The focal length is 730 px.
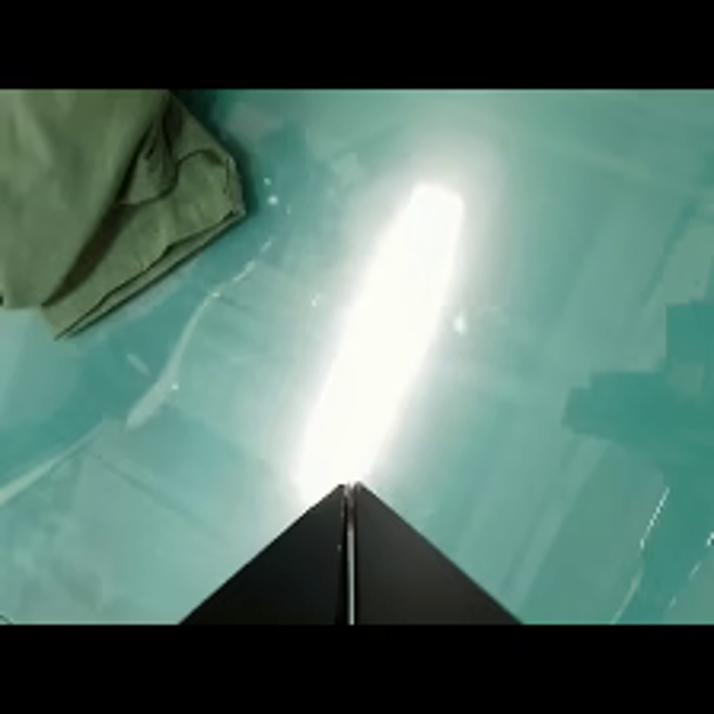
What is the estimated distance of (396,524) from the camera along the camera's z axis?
5.55 inches

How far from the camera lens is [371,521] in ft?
0.469

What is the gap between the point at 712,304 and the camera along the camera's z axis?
352mm

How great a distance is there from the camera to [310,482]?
1.482ft

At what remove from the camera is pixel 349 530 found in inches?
5.81
